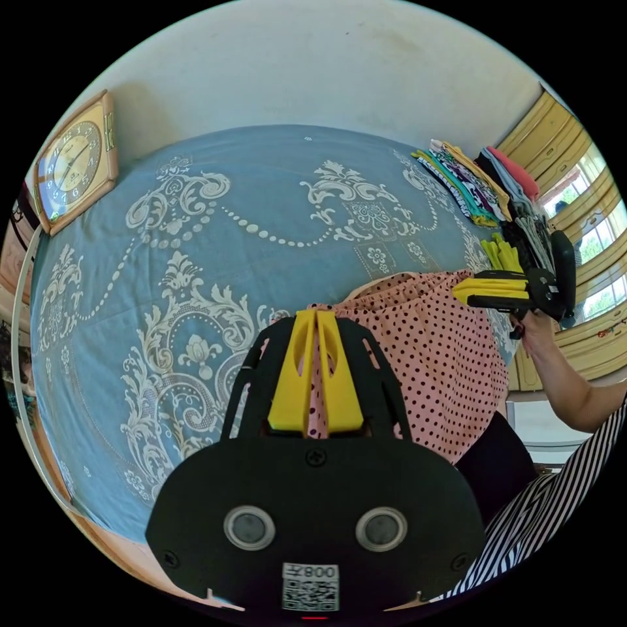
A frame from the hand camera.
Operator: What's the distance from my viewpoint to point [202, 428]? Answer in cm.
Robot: The camera is separated from point [202, 428] by 18.6 centimetres.
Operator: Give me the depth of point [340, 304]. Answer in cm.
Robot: Relative to the camera, point [340, 304] sits at a depth of 25.7 centimetres.
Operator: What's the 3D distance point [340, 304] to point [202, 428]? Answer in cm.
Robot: Taking depth into account, point [340, 304] and point [202, 428] are 25.5 centimetres apart.
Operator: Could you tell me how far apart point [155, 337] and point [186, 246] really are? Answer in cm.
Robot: The vector from point [155, 337] to point [186, 246] has a length of 15.4 centimetres.
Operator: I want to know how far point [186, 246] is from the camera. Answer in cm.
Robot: Looking through the camera, point [186, 246] is about 24.4 centimetres away.
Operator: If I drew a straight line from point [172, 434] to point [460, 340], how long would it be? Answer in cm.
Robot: Straight-line distance, point [172, 434] to point [460, 340]: 49.0 centimetres.
